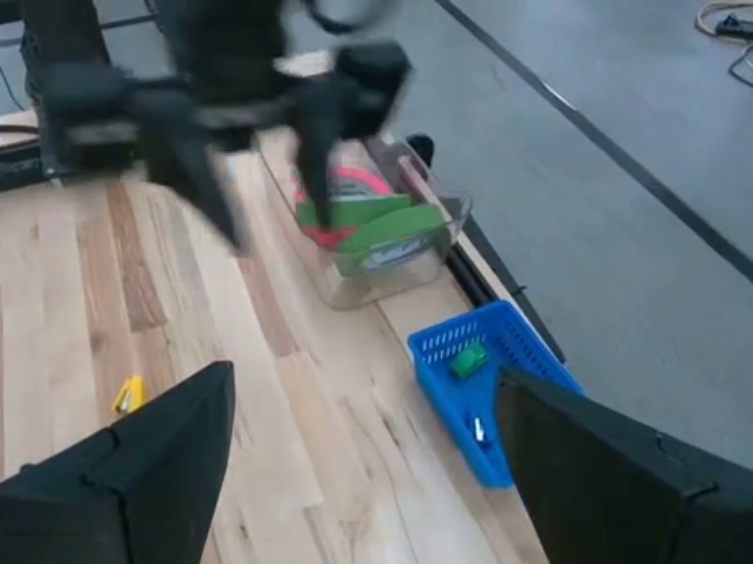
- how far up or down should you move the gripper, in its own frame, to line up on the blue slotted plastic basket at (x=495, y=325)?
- 156 millimeters down
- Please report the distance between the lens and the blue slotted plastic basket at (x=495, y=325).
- 520 millimeters
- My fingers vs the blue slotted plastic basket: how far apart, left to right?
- 164 millimeters to the right
